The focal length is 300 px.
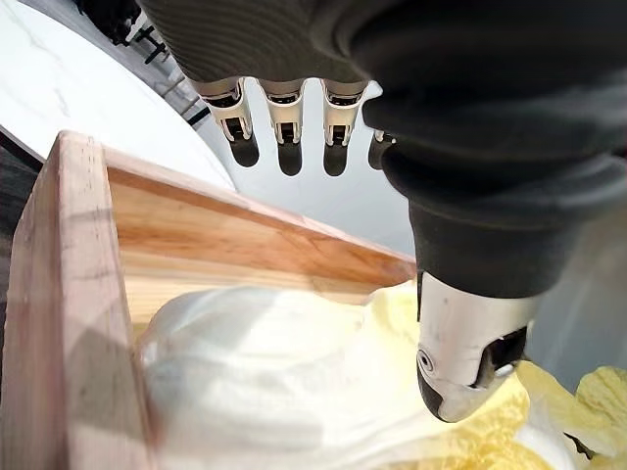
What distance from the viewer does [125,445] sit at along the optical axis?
7.1 cm

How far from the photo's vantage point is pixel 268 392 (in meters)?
0.114

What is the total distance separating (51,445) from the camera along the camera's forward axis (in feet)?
0.223

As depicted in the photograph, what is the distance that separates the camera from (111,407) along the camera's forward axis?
73mm

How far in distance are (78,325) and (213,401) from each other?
0.047 m

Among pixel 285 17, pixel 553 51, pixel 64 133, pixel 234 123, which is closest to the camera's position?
pixel 553 51

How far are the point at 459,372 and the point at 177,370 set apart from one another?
90 millimetres

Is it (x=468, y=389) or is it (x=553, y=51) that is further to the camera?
(x=468, y=389)

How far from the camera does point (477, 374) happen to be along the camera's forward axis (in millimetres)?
86

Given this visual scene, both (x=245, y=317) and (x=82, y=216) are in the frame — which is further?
(x=245, y=317)

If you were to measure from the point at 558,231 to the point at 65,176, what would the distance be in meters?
0.145

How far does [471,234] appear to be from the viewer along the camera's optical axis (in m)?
0.065

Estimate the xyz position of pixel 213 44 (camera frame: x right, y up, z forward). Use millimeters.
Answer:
(-28, 51, 76)

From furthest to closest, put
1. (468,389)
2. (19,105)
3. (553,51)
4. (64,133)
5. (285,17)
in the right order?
(19,105) > (64,133) > (468,389) > (285,17) > (553,51)

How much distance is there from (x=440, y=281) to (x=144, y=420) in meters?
0.085

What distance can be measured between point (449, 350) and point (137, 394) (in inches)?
3.41

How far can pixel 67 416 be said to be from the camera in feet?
0.216

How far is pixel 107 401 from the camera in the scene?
73mm

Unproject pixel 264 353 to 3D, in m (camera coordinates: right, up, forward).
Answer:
(-0.024, -0.045, 0.122)

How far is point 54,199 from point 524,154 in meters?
0.133

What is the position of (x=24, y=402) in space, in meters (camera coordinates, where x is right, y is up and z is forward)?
(-0.087, -0.046, 0.085)

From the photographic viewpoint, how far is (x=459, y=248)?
0.068 meters

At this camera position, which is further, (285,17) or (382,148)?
(382,148)
